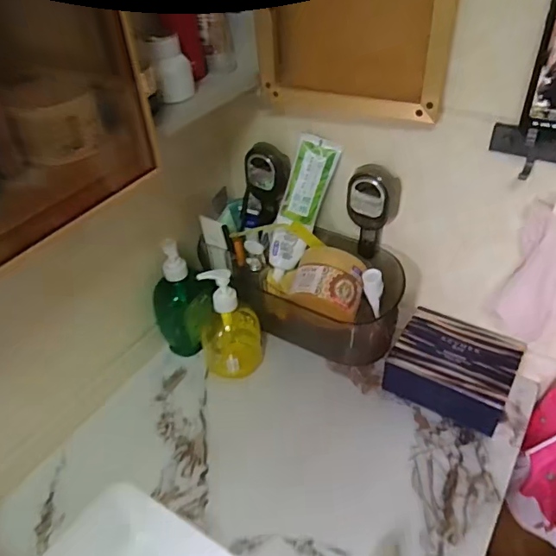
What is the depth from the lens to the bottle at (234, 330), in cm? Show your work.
Edge pixels: (225, 269), (235, 379)
True span parallel to the image plane ≈ 15.4 cm
Apparent span = √((235 - 225)² + (379 - 269)²) = 110 px
Focal length ≈ 500 px
Depth = focal length × true span / apparent span = 500 × 15.4 / 110 = 70.0 cm
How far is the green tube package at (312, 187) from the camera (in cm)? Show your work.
Edge pixels: (313, 134), (287, 222)
True span parallel to the image plane ≈ 12.3 cm
Apparent span = √((313 - 287)² + (222 - 134)²) = 92 px
Depth = focal length × true span / apparent span = 500 × 12.3 / 92 = 66.8 cm
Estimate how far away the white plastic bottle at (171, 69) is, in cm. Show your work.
Edge pixels: (163, 36), (181, 102)
True span parallel to the image plane ≈ 7.3 cm
Apparent span = √((181 - 163)² + (102 - 36)²) = 68 px
Depth = focal length × true span / apparent span = 500 × 7.3 / 68 = 53.7 cm
